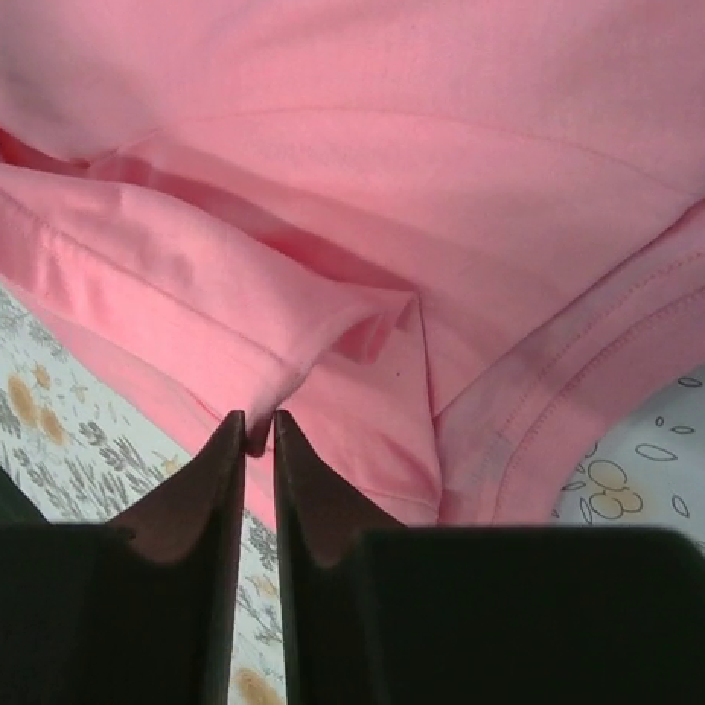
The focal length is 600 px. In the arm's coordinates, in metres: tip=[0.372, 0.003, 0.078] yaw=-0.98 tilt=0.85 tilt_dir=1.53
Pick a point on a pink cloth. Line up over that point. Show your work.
Pink cloth: at (424, 213)
Spot straight below the gripper: (395, 346)
Gap right in the image ~ 0.005 m
Gap up in the image ~ 0.043 m
Image right, in the arm's axes = (cos(yaw), sin(yaw)) = (cos(-0.98), sin(-0.98)) = (0.557, -0.830)
Image up, in the arm's axes = (-sin(yaw), cos(yaw)) = (0.830, 0.557)
Move = gap right * image right + gap up * image up = 0.005 * (0.557, -0.830) + 0.043 * (0.830, 0.557) = (0.038, 0.020) m
New position = tip + move = (0.372, 0.003) + (0.038, 0.020) = (0.410, 0.023) m
Distance to move = sqrt(0.038**2 + 0.020**2) = 0.043 m
Lined up before the move (within 0.02 m)? 0.043 >= 0.02, so no
